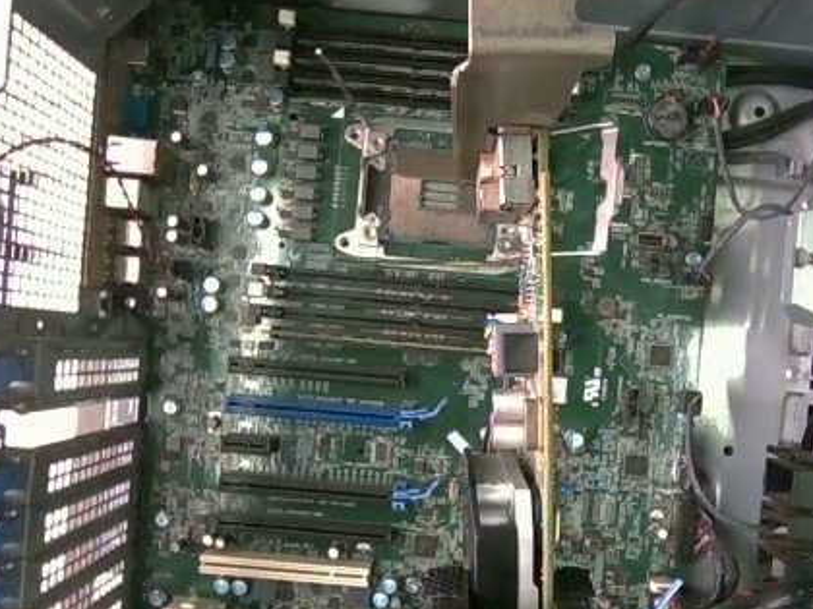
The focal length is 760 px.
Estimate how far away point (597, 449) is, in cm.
40.1
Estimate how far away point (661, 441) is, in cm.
40.1
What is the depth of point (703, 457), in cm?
41.4
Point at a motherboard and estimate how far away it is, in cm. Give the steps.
Location: (341, 292)
Edges: (152, 310), (697, 342)
Apparent size = √((697 - 152)² + (342 - 310)²) = 546 px
Actual size ≈ 28.4 cm
Depth = focal length · actual size / apparent size = 760 · 28.4 / 546 = 39.5 cm
